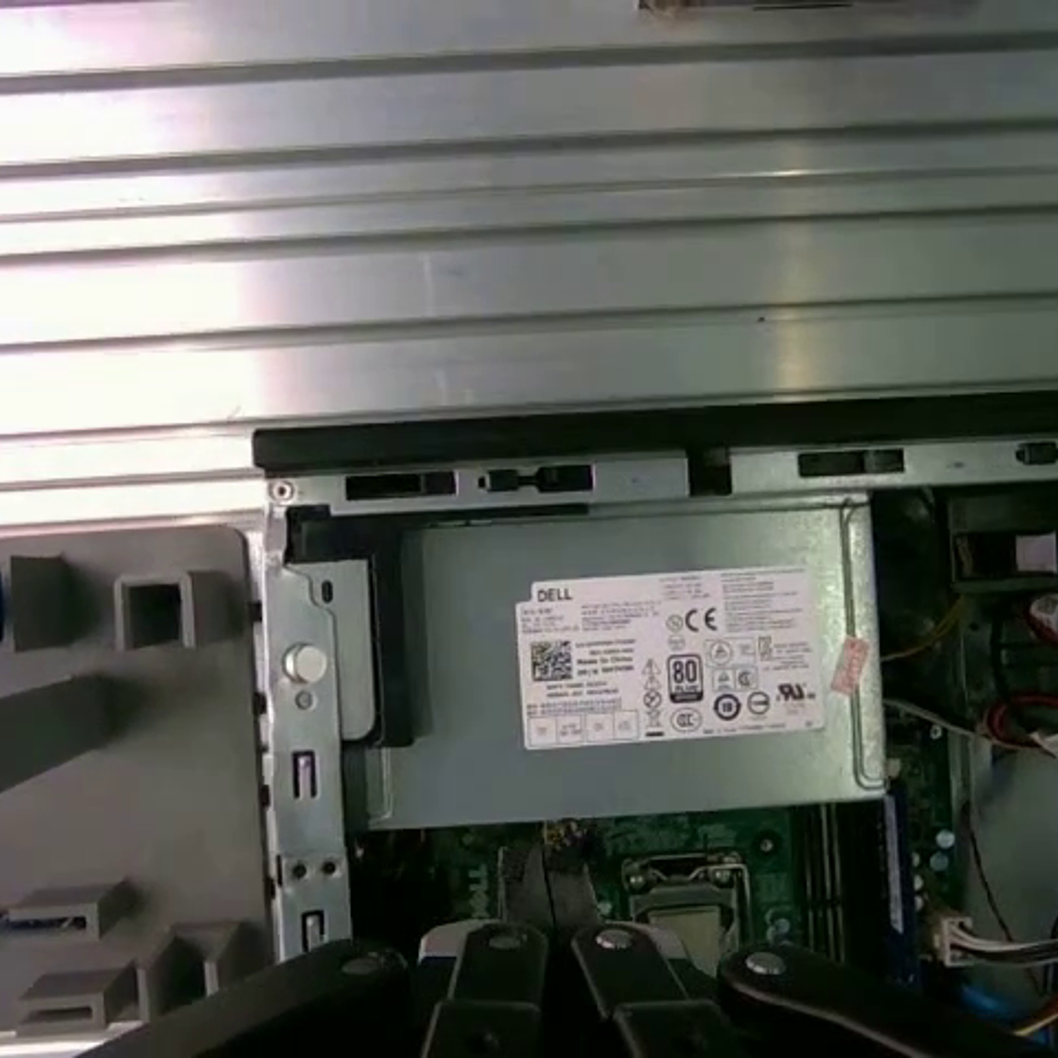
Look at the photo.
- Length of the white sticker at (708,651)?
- 76 mm
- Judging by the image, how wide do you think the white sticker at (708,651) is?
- 41 mm
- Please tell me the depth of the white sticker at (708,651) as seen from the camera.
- 222 mm
